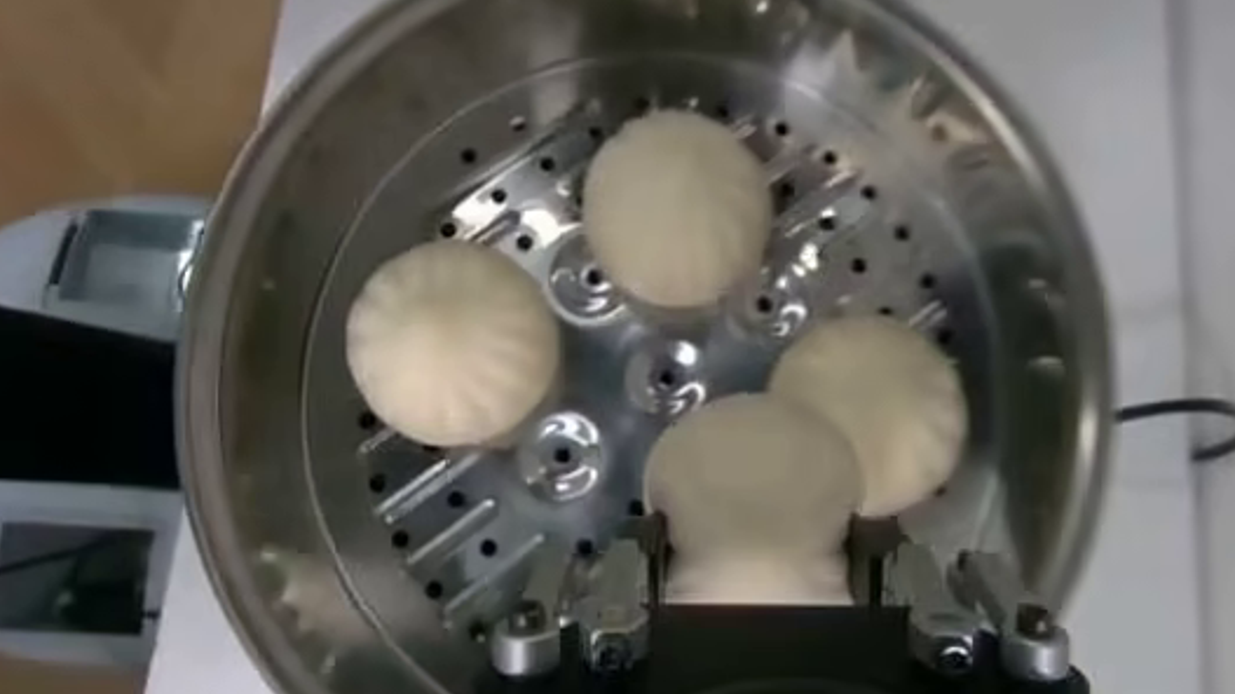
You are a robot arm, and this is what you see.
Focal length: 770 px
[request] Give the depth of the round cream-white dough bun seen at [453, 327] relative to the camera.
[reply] Around 26.5 centimetres.
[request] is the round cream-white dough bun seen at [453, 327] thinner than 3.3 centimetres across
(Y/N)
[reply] N
